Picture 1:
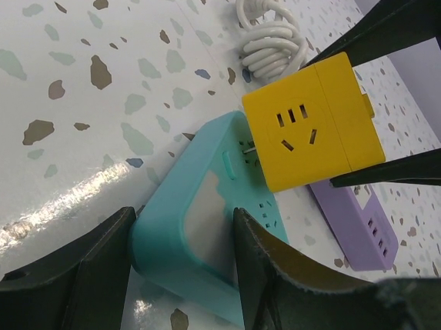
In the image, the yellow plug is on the right.
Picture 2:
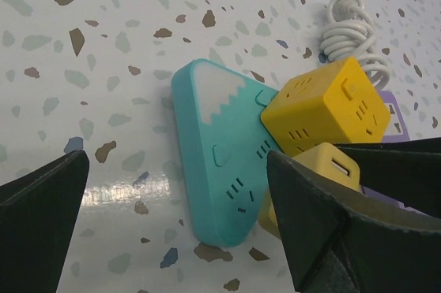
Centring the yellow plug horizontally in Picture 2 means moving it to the left.
